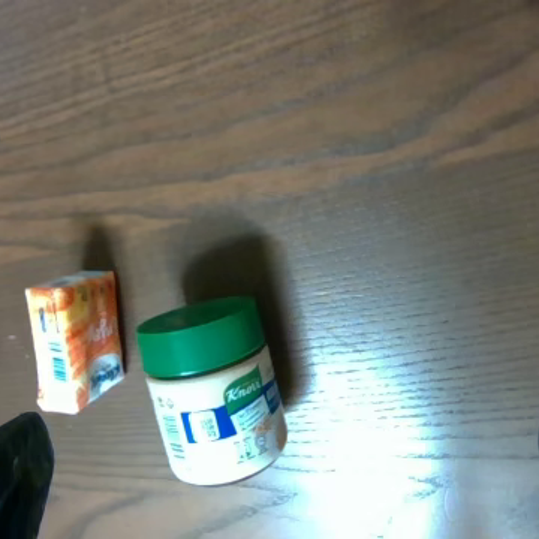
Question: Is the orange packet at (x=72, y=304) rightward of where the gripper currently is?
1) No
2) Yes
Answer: 1

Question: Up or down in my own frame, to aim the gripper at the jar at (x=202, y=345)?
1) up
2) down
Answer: 2

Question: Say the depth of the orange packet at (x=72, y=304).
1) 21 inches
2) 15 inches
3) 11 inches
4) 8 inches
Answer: 3

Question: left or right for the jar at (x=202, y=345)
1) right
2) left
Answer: 2

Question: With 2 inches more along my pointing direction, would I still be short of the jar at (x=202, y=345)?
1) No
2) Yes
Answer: 2

